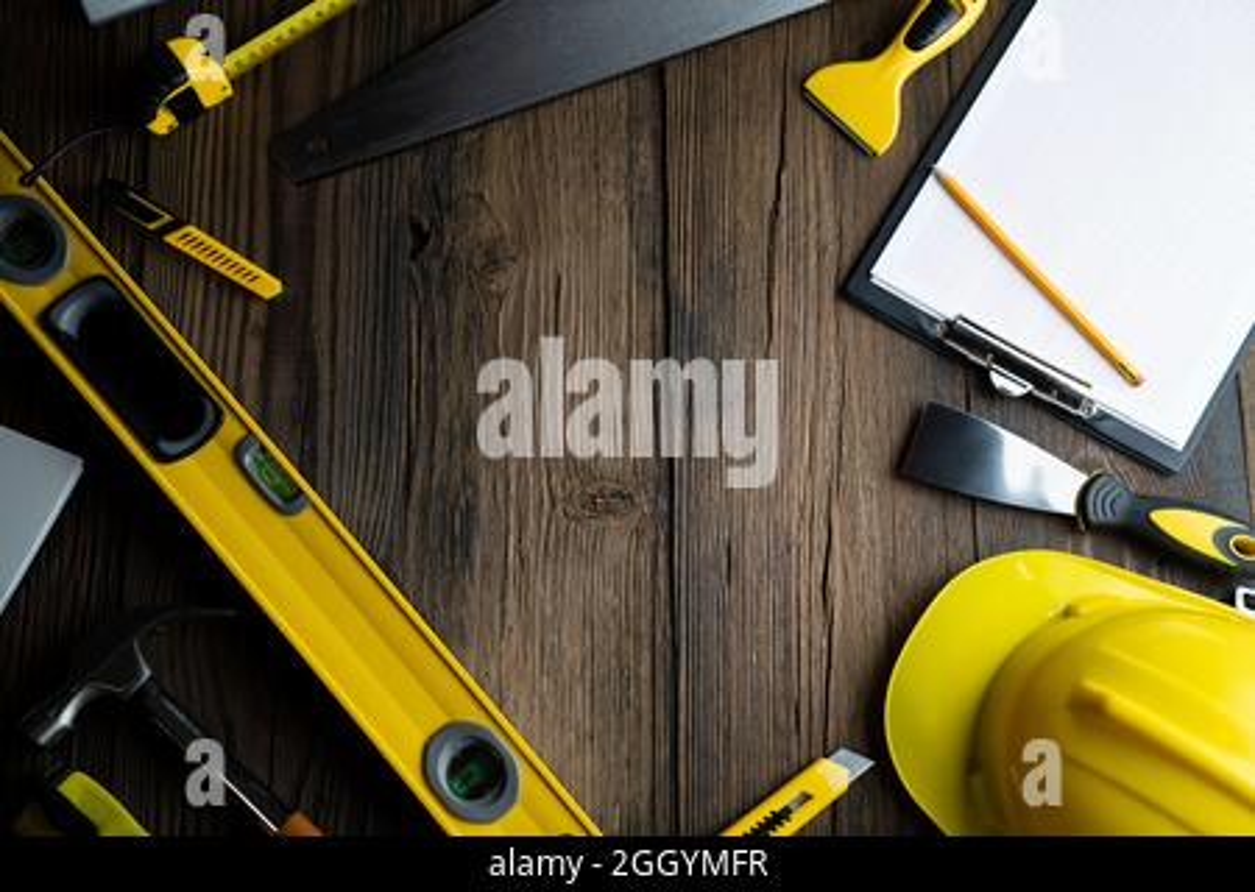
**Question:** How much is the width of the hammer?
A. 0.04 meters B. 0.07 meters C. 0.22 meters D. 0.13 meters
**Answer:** D

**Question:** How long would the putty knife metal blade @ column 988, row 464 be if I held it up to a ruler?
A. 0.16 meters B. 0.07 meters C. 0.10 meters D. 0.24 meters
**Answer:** C

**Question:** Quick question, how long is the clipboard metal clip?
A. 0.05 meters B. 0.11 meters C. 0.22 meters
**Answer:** B

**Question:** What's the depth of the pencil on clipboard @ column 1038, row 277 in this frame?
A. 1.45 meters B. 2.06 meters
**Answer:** A

